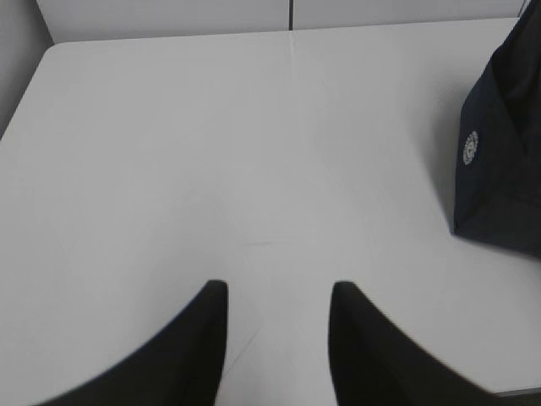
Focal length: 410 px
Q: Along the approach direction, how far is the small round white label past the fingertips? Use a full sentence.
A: Moving straight along its axis, the tool tip reaches the level of the small round white label after 31 cm.
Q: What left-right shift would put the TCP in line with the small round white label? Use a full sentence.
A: Measured left/right from the fingertips, the small round white label sits 20 cm to the right.
